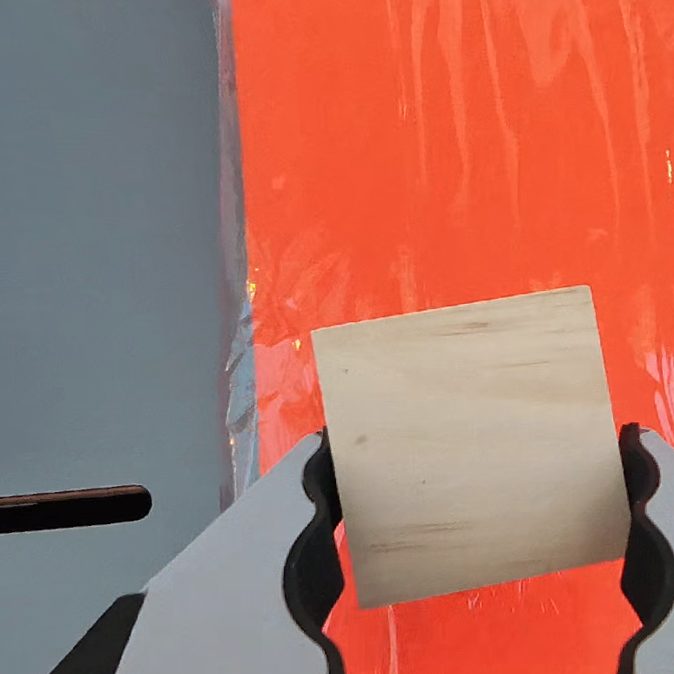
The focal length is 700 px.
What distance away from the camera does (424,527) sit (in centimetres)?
11.8

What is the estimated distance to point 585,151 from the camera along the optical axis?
0.200 m

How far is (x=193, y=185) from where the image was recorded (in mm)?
466

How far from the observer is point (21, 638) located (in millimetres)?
410
